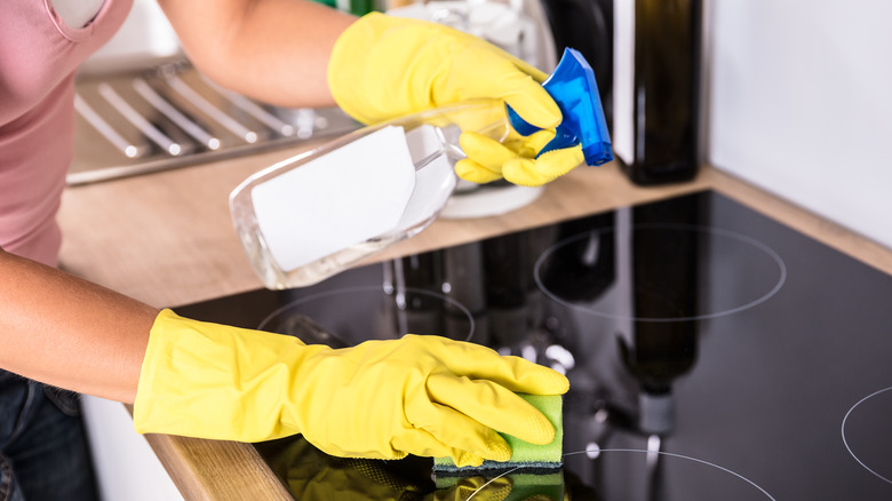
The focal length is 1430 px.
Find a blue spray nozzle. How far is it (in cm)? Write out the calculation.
Position in the image: (574, 110)
Endpoints: (564, 50), (588, 164)
Size in pixels = √((588 − 564)² + (164 − 50)²) = 116 px
Actual size ≈ 7.6 cm
Depth = focal length × actual size / size in pixels = 1430 × 7.6 / 116 = 93.7 cm
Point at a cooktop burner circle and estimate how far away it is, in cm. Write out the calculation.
Position in the image: (660, 273)
Endpoints: (534, 273), (786, 273)
Size in pixels = 786 − 534 = 252 px
Actual size ≈ 19.4 cm
Depth = focal length × actual size / size in pixels = 1430 × 19.4 / 252 = 110.1 cm
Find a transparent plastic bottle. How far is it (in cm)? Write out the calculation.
Position in the image: (388, 180)
Endpoints: (244, 245), (597, 90)
Size in pixels = √((597 − 244)² + (245 − 90)²) = 386 px
Actual size ≈ 27.1 cm
Depth = focal length × actual size / size in pixels = 1430 × 27.1 / 386 = 100.4 cm
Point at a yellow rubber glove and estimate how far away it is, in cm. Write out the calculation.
Position in the image: (340, 392)
Endpoints: (141, 375), (566, 389)
Size in pixels = √((566 − 141)² + (389 − 375)²) = 425 px
Actual size ≈ 26.0 cm
Depth = focal length × actual size / size in pixels = 1430 × 26.0 / 425 = 87.5 cm
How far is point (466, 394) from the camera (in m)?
0.843
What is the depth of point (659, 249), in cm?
114.0
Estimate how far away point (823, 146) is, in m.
1.149
